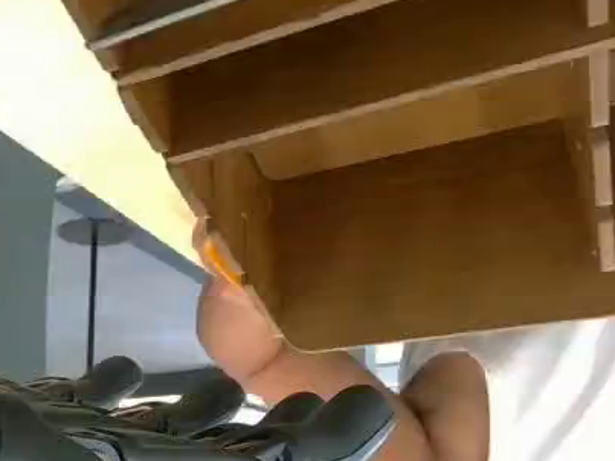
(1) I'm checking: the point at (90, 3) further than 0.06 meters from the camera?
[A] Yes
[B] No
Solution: [A] Yes
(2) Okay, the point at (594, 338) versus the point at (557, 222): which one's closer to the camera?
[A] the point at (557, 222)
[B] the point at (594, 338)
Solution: [A] the point at (557, 222)
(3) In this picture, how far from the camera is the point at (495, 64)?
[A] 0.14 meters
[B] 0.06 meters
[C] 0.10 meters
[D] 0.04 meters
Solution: [A] 0.14 meters
